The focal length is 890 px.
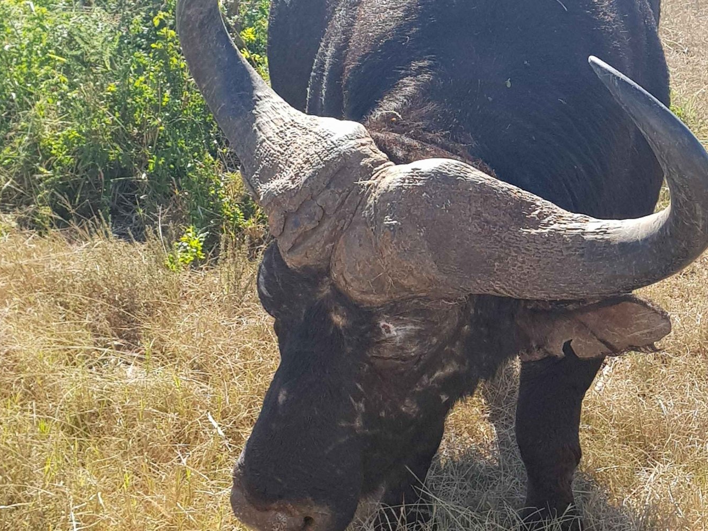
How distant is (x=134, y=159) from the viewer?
6.31 m

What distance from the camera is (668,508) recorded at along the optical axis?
12.6ft

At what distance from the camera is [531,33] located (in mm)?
3493

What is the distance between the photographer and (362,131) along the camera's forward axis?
2867 millimetres

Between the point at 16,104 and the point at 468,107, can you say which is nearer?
the point at 468,107

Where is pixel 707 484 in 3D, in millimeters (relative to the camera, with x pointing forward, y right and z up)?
(3959, 1564, -969)

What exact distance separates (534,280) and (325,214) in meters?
0.66

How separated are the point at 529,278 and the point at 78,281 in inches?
132

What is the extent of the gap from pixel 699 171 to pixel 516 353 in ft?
3.79

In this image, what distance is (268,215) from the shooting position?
286 centimetres

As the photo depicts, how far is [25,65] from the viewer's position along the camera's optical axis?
655 centimetres

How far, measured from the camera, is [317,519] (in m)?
2.85

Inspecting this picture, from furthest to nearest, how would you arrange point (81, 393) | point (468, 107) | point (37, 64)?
point (37, 64) → point (81, 393) → point (468, 107)

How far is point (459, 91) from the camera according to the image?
3222 mm

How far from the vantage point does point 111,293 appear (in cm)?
519

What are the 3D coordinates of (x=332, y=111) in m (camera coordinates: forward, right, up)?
(3.87, -0.09, 0.67)

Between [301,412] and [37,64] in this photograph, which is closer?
[301,412]

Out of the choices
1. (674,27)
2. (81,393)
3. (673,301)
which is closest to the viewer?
(81,393)

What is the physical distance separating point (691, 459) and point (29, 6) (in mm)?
6306

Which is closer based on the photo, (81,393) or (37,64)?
(81,393)

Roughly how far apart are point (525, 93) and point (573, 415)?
56.0 inches

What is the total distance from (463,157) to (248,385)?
6.74 ft

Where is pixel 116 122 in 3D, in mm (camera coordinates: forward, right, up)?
(6330, -1680, 1015)
